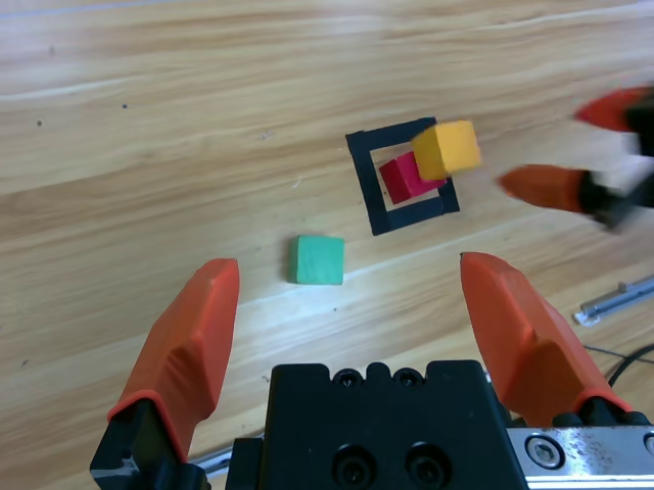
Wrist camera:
Which direction, right or left as seen by the camera, moves the yellow cube at pixel <446, 148> horizontally farther from the green cube at pixel <317, 259>? right
Counting items across the picture from one side, which side, right or left, should you count from for the green cube at pixel <317, 259> to be counted before the yellow cube at pixel <446, 148>? left
